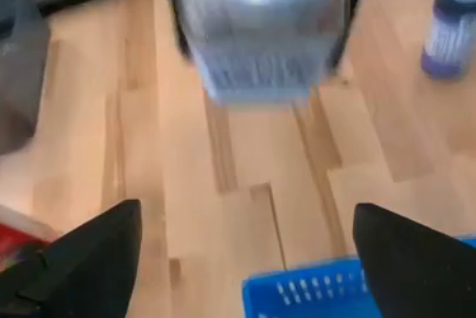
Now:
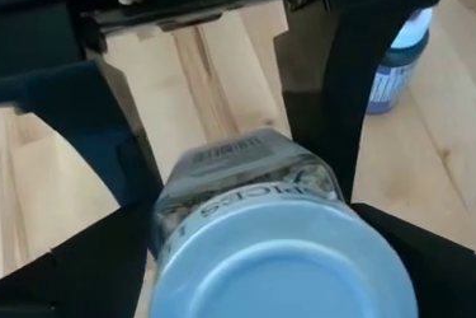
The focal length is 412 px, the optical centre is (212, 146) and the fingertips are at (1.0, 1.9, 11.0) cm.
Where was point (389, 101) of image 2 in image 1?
[458, 63]
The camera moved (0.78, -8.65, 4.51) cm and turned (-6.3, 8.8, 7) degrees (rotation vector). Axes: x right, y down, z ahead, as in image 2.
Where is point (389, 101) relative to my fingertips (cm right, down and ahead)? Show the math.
Match in image 1: (458, 63)
Lens distortion: small
Corrected for the turn = (458, 63) rotated by (6.3, -8.8, -7) degrees = (371, -2)
Disparity in y = -2 − 101 = -103 px
Pixels from centre = -2 − 146 = -148 px
Depth = (focal length × move down − pixels from centre × move ahead) / disparity = (412 × (-8.65) − (-148) × 4.51) / (-103) = (-3563.8 − (-667.48)) / (-103) = -2896.32 / (-103) = 28.1 cm
Right of the camera = (x − centre x) × depth / focal length = (389 − 212) × 28.1 / 412 = 12.1 cm
Down from the camera = (y − centre y) × depth / focal length = (101 − 146) × 28.1 / 412 = -3.1 cm
Offset = (right, down, depth) − fingertips = (12.1, -3.1, 28.1) − (1.0, 1.9, 11.0) = (11.1, -5.0, 17.1) cm
Would the fingertips close on that exact spot? no
